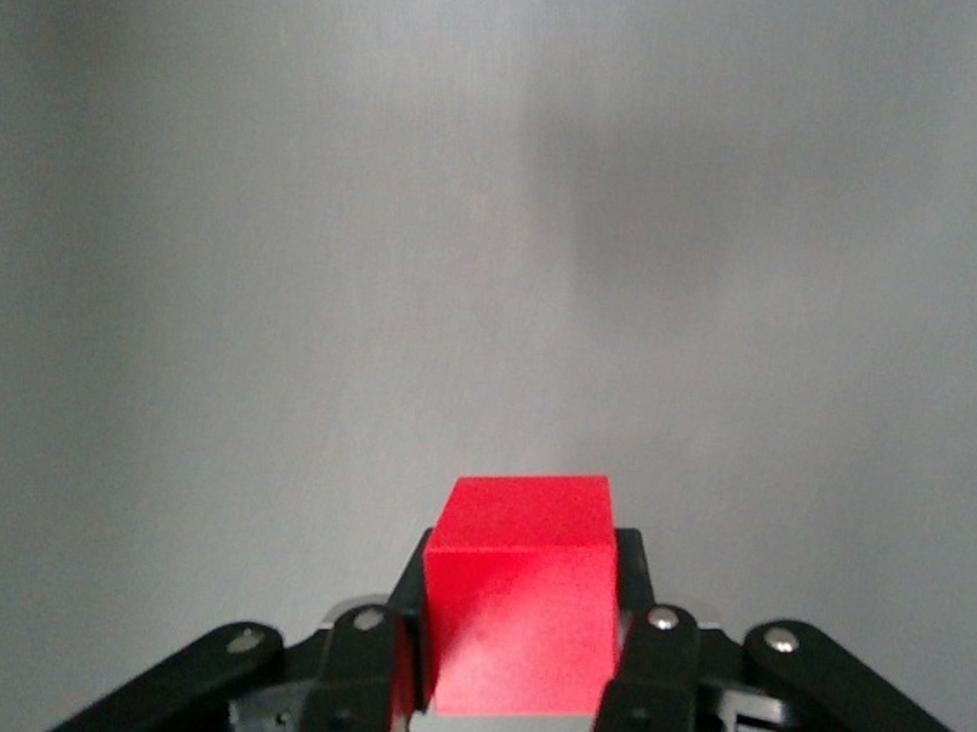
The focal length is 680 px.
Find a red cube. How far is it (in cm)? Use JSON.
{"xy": [521, 591], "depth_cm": 12.2}
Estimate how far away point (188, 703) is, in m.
0.096
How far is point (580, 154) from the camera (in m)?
0.246
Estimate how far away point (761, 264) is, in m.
0.250
